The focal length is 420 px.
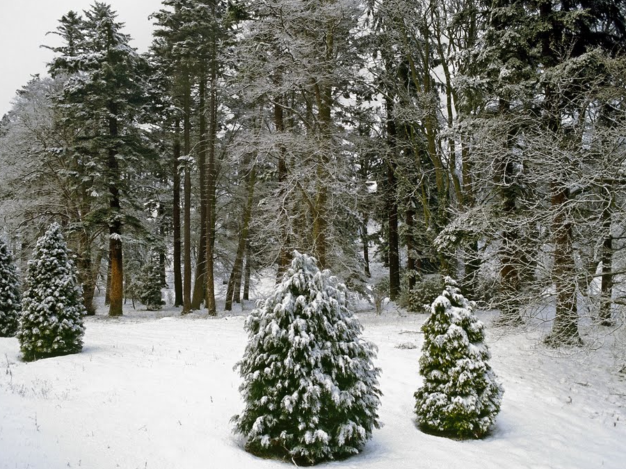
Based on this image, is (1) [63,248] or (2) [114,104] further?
(2) [114,104]

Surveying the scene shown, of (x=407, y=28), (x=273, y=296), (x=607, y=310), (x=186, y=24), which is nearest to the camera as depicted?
(x=273, y=296)

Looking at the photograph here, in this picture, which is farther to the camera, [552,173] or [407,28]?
[407,28]

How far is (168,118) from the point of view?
2280 cm

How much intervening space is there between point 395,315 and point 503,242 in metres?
7.53

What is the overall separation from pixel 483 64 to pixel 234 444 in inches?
479

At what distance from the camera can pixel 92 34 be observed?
21.3 m

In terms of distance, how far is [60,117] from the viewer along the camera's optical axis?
20782mm

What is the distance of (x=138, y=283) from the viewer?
28442 mm

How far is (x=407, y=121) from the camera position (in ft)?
48.5

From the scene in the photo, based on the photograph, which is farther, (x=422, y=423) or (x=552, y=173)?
(x=552, y=173)

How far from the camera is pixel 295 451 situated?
16.5 feet

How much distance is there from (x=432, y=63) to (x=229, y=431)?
14195mm

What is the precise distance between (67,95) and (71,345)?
45.5 ft

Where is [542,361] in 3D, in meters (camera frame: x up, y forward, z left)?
(-3.14, 10.42, -5.67)

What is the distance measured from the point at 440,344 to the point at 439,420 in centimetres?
111

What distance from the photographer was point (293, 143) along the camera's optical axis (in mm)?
13574

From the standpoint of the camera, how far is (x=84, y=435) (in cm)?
521

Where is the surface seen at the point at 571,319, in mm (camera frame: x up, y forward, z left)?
(-1801, 8892, -5440)

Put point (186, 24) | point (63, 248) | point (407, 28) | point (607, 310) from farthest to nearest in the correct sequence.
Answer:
1. point (186, 24)
2. point (407, 28)
3. point (63, 248)
4. point (607, 310)

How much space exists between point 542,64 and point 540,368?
314 inches

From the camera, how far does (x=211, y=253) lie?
19.5 meters

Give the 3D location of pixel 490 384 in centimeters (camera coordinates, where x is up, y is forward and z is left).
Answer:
(-229, 644, -271)
